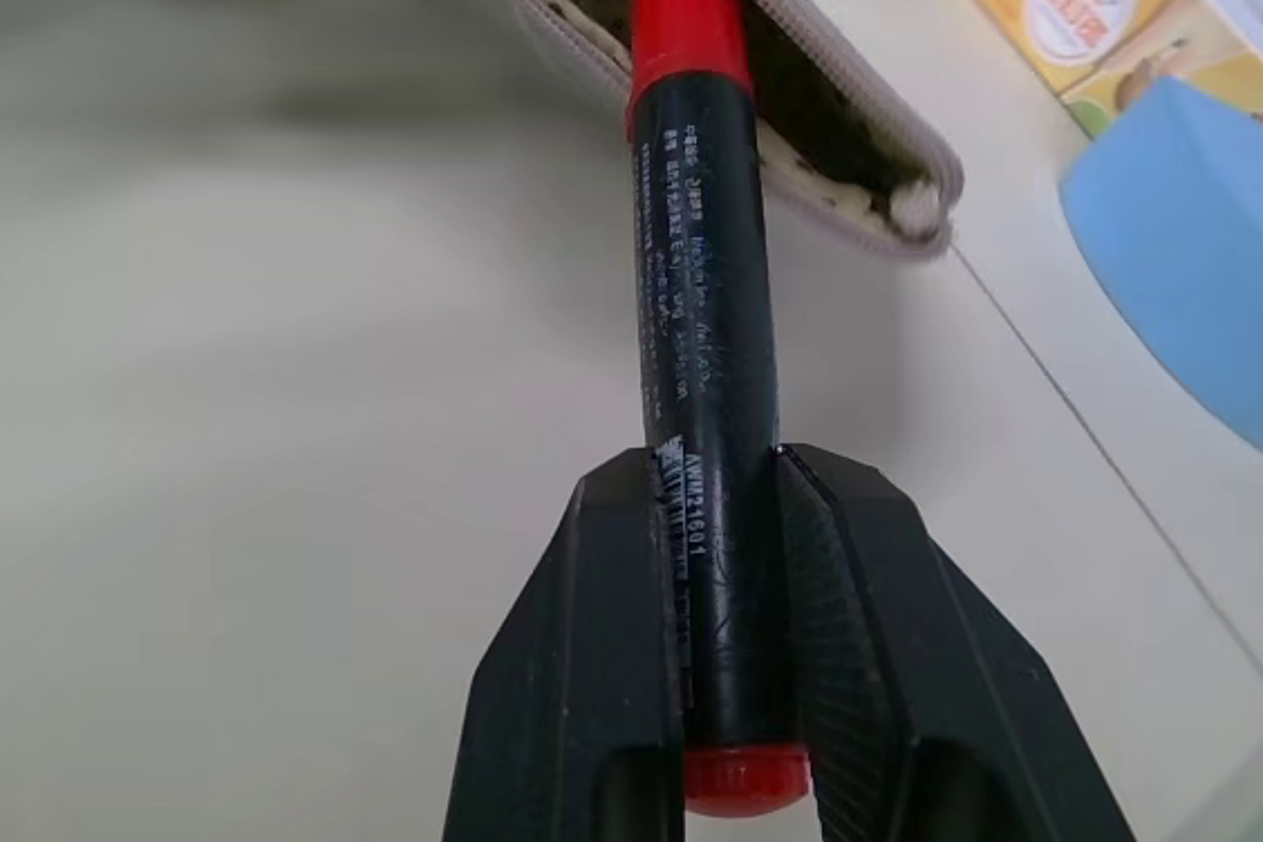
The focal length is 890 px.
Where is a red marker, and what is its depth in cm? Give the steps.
Pixel: (695, 343)
Opposite edges: (643, 384), (774, 373)
Apparent span = √((774 − 643)² + (384 − 373)²) = 131 px
True span ≈ 1.5 cm
Distance from the camera = focal length × true span ÷ apparent span = 890 × 1.5 ÷ 131 = 10.2 cm
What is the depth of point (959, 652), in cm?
6.2
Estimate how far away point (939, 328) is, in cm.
25.6
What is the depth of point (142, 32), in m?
0.184
